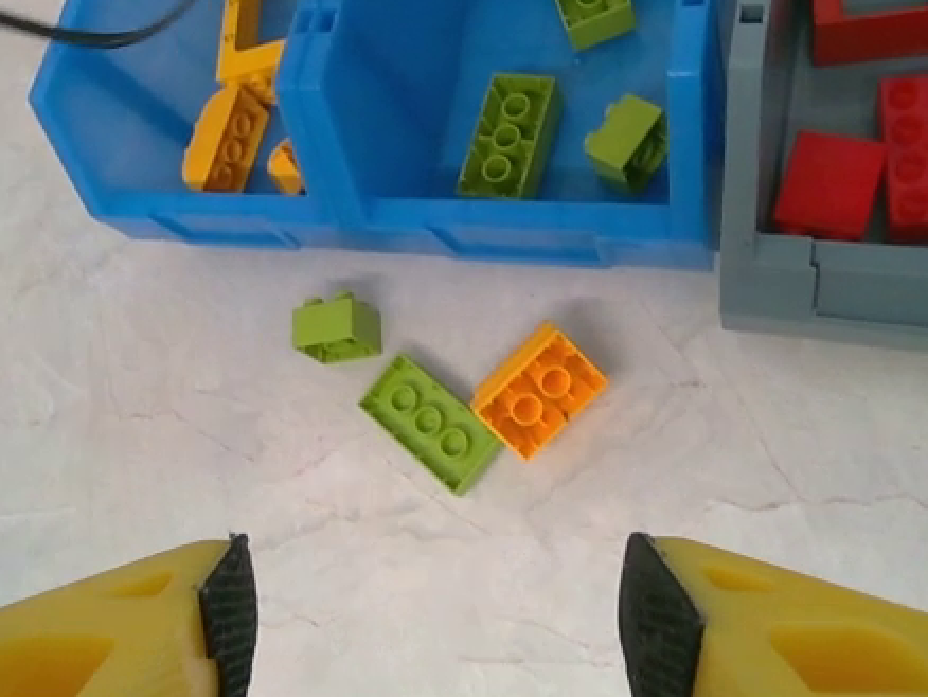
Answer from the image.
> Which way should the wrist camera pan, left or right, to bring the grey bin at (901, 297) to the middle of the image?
Right.
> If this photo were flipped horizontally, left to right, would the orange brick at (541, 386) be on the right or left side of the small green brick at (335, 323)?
Left.
